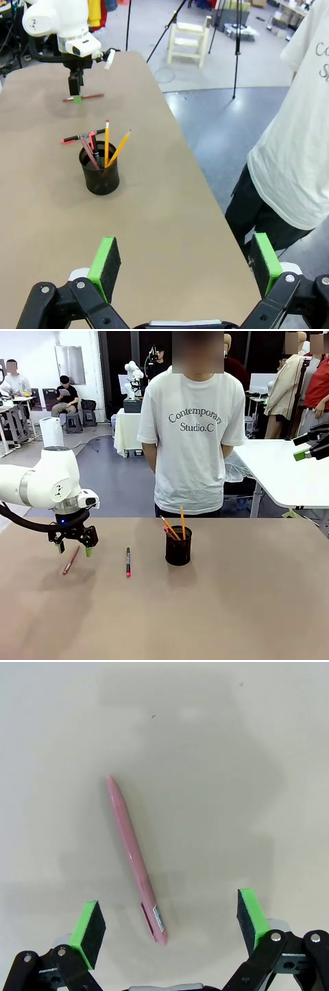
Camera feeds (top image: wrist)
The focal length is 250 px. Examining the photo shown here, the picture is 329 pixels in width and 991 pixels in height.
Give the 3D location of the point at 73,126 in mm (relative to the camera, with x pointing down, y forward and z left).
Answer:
(-113, 701, 270)

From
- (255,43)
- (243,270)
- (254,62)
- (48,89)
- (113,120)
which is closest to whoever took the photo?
(243,270)

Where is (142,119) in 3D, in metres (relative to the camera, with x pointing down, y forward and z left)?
(-0.136, 0.744, 0.066)

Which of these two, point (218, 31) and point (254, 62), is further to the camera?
point (218, 31)

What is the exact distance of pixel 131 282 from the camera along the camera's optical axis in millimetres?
449

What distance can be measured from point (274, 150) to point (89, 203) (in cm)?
51.0

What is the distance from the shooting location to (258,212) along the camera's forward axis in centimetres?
85.8

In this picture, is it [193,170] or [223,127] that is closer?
[193,170]

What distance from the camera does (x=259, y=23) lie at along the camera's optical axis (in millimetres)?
4576

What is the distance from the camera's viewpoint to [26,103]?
0.75 metres

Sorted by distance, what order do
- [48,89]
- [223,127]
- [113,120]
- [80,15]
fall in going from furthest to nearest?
[223,127] → [48,89] → [113,120] → [80,15]

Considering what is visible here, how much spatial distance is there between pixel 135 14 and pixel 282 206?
4.29 metres

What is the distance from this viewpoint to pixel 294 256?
1447 millimetres

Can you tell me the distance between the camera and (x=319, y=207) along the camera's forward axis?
57.6cm

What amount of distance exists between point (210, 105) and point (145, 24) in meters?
2.16

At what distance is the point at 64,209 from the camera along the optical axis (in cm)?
53.4

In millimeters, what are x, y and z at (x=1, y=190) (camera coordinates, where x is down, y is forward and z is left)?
(63, 544, 421)

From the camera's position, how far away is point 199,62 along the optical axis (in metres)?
2.81

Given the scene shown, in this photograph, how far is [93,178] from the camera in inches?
20.59

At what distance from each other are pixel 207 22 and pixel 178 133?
2.52 m

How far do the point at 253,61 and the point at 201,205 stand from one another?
10.558 ft

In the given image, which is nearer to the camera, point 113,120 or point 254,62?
point 113,120

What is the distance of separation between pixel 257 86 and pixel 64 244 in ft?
9.23
